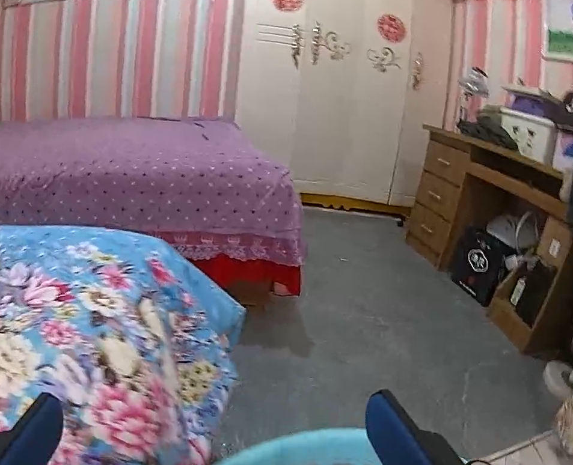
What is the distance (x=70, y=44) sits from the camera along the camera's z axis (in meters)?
2.246

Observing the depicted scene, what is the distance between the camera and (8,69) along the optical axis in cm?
213.8

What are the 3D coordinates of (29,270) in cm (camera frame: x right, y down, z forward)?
(-25.9, 3.2, 31.0)

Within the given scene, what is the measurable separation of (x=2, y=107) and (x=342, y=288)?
2.863 m

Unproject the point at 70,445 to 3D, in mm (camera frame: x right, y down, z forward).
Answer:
(-117, 118, 155)

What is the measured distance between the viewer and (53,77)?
2296mm

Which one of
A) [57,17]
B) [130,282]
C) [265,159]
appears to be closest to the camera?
[130,282]

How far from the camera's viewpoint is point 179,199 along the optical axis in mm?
951

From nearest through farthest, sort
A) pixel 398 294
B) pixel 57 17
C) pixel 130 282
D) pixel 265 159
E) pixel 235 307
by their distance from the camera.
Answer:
pixel 130 282 → pixel 235 307 → pixel 265 159 → pixel 398 294 → pixel 57 17

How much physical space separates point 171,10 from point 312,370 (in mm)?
2678

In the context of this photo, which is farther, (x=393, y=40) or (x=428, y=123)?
(x=428, y=123)

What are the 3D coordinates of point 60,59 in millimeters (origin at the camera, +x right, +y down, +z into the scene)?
(-1640, -1427, 2264)

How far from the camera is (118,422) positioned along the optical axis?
186 mm

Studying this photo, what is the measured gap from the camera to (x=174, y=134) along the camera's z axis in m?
1.486

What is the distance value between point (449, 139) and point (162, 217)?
161.0 centimetres

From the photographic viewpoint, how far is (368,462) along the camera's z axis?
20.9 cm

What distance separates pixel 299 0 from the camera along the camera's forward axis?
2067mm

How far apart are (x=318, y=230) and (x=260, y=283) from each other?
1.077 m

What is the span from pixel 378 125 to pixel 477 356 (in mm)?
1746

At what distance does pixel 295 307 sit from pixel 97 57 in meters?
2.412

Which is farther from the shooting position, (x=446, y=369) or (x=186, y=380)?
(x=446, y=369)

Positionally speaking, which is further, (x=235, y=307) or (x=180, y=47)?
(x=180, y=47)

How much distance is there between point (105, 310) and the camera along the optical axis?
283 mm
